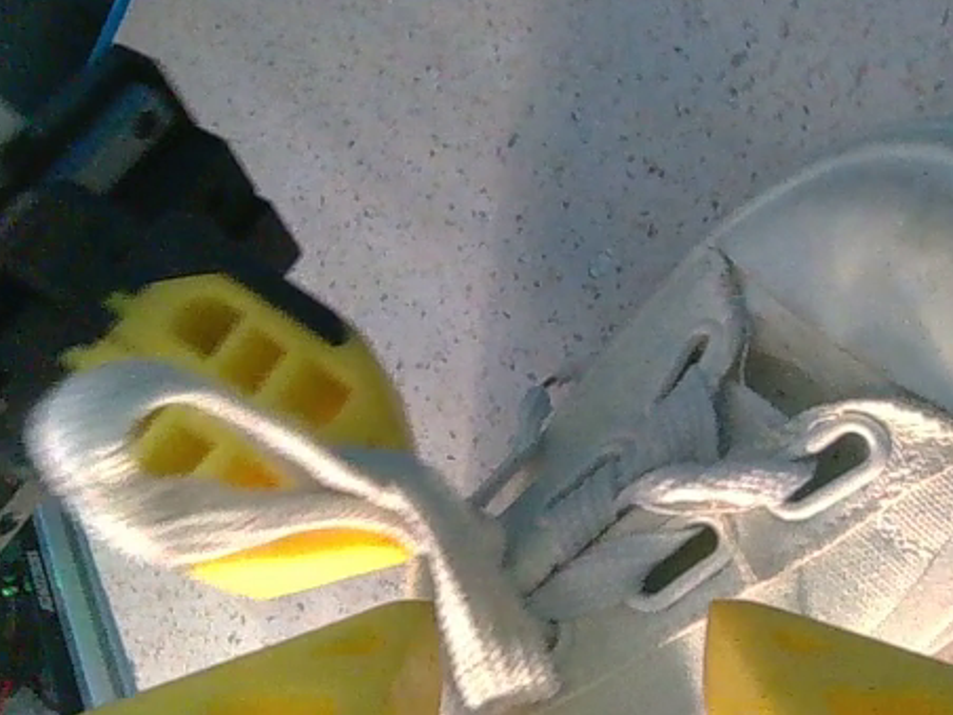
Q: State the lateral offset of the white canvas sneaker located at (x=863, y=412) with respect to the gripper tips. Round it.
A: Estimate: 5 cm right.
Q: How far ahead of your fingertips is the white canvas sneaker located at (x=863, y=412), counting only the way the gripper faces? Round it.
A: Close to 5 cm.
